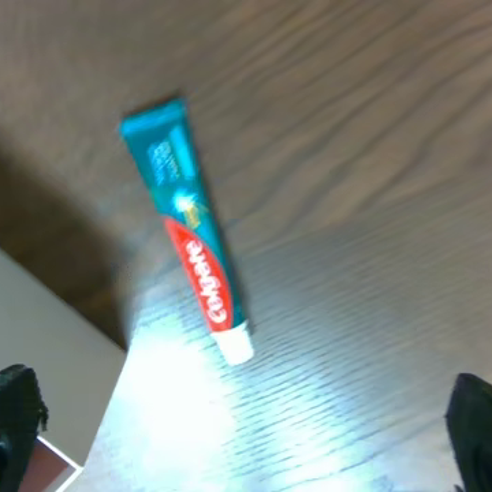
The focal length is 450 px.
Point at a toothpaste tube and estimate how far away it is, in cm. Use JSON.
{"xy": [155, 130], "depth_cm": 22.7}
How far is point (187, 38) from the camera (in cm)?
22.4
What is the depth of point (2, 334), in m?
0.20
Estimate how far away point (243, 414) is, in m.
0.28
